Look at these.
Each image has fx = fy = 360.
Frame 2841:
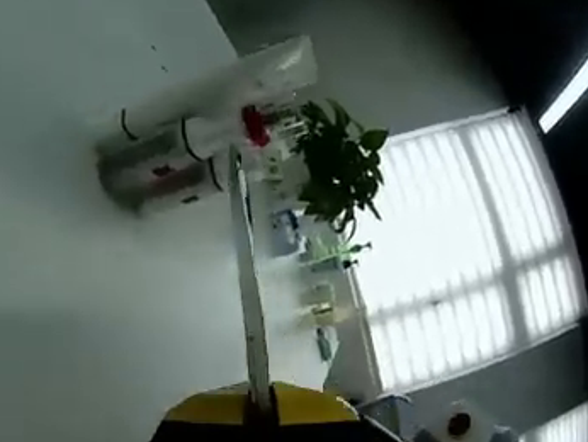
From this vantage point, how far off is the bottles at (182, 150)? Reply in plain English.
It's roughly 0.24 m from the lens.
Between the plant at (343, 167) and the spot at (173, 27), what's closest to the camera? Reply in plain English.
The spot at (173, 27) is closer to the camera.
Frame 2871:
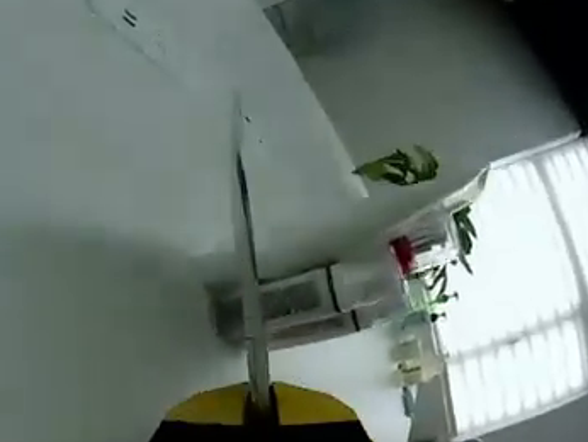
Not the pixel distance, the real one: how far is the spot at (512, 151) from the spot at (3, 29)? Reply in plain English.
Roughly 2.65 m in a straight line.
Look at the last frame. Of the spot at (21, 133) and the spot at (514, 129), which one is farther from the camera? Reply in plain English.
The more distant is the spot at (514, 129).
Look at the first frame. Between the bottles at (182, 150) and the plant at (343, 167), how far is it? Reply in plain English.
Around 0.78 m, point to point.
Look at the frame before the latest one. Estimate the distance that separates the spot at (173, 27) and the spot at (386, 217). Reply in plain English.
My estimate is 2.06 m.
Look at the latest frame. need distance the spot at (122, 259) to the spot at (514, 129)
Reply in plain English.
Looks like 2.69 m.
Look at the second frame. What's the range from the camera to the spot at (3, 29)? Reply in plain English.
Roughly 0.12 m from the viewpoint.
